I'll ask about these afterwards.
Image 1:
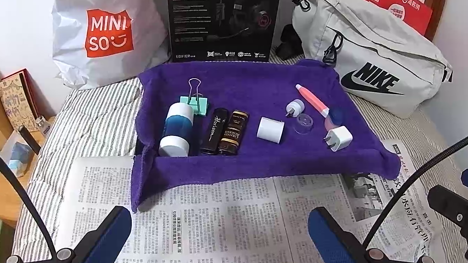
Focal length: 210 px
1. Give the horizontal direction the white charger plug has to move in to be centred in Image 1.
left
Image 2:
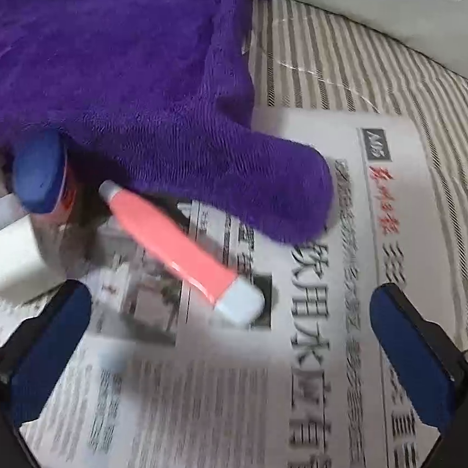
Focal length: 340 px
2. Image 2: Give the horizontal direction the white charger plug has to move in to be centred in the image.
right
